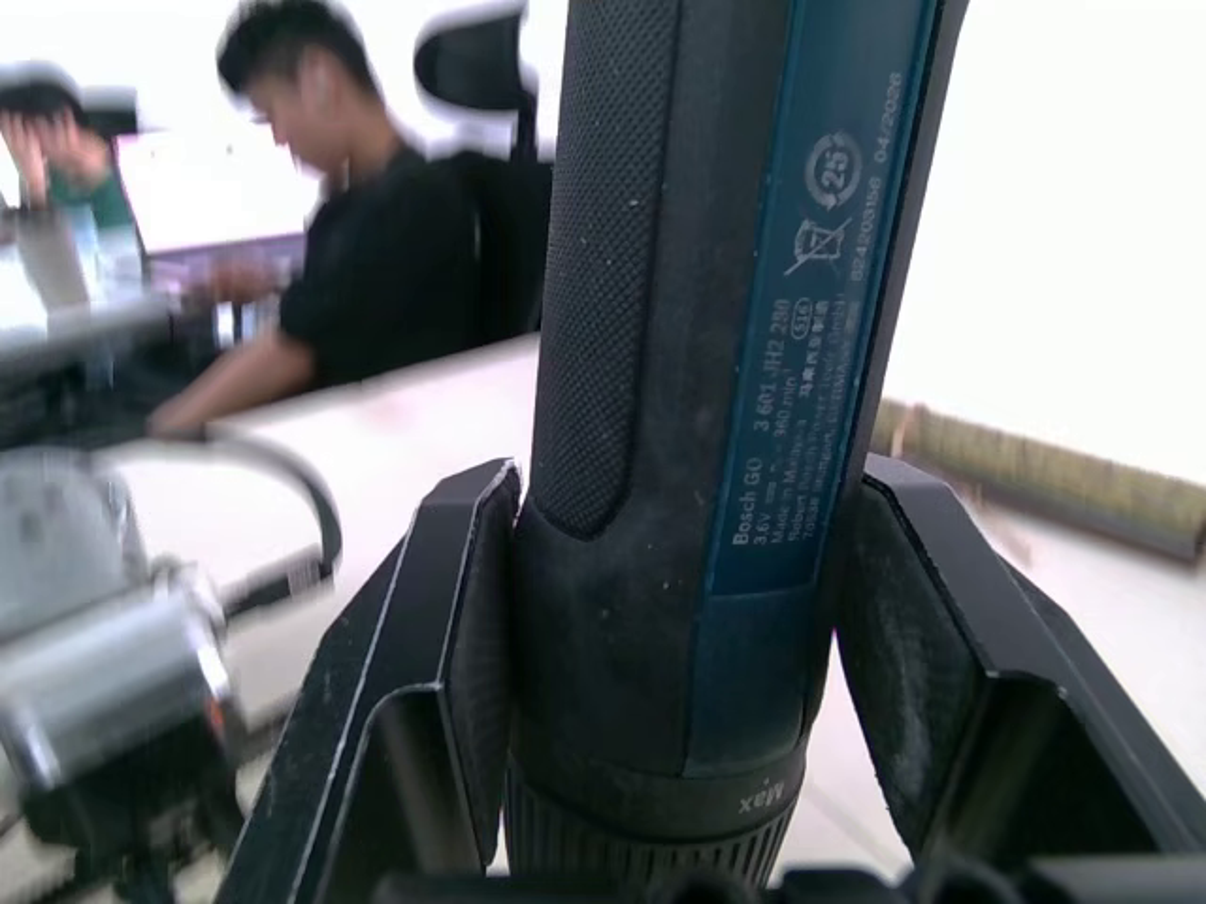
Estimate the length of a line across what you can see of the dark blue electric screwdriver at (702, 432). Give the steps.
Actual span ≈ 3.3 cm
Endpoints: (536, 416), (866, 449)
Apparent span = sqrt((866 - 536)^2 + (449 - 416)^2) = 332 px
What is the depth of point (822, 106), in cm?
5.9
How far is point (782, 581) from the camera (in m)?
0.072
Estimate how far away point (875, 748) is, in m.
0.075
